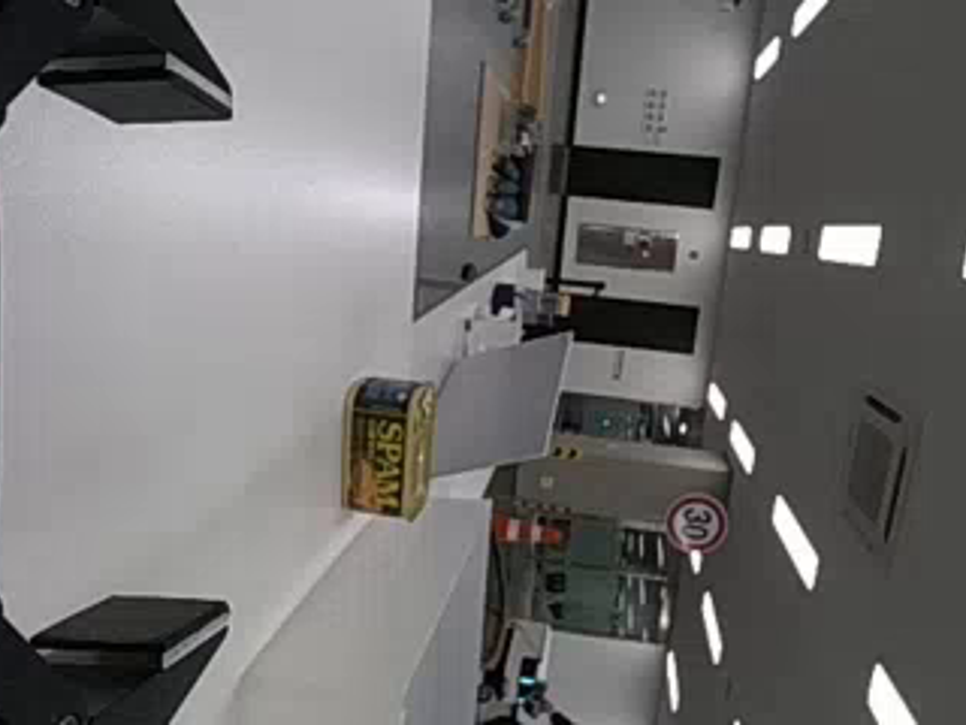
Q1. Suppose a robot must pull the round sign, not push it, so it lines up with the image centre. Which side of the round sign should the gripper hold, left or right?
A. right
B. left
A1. B

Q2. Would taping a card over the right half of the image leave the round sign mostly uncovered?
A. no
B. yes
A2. A

